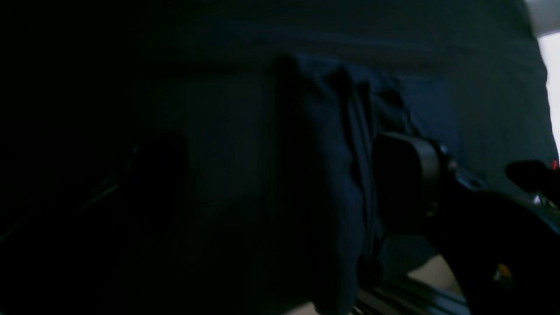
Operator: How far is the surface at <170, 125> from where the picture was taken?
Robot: 6.0 inches.
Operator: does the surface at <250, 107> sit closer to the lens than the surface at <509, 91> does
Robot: Yes.
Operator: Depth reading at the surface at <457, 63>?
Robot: 13.3 inches.
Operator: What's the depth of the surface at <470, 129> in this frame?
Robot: 13.7 inches.
